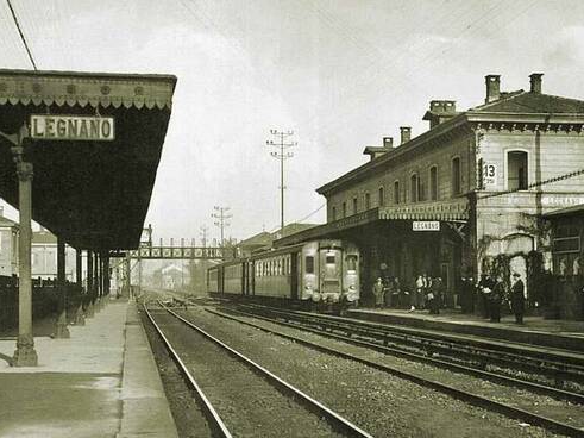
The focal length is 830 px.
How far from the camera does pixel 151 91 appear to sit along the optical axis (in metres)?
10.7

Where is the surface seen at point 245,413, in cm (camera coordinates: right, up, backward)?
(-53, -224, -964)

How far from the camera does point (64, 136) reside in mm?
10865

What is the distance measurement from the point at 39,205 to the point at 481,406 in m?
15.3

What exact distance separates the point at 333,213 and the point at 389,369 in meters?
42.4

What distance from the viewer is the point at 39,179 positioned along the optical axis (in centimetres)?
1795

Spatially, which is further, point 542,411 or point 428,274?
point 428,274

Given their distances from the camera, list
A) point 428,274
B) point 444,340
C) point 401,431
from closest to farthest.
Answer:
point 401,431
point 444,340
point 428,274

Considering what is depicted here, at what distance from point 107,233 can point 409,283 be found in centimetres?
1444

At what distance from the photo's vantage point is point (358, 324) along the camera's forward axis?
24.3 m

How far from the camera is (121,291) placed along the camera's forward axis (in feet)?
246

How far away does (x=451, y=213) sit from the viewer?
2961cm

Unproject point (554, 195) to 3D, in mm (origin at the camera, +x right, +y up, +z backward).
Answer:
(9916, 875, -31089)

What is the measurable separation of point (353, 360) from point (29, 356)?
19.2 ft

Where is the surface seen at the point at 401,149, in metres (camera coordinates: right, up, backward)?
(5.08, 3.23, -38.59)

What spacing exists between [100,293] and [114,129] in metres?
33.7

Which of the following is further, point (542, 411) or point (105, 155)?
point (105, 155)

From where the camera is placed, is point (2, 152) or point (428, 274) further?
point (428, 274)

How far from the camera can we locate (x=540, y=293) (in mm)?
25114

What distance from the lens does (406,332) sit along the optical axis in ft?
64.4

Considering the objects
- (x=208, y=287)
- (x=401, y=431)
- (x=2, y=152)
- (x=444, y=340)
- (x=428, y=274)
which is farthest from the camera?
(x=208, y=287)

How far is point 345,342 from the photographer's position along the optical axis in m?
19.9

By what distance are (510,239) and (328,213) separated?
27174mm
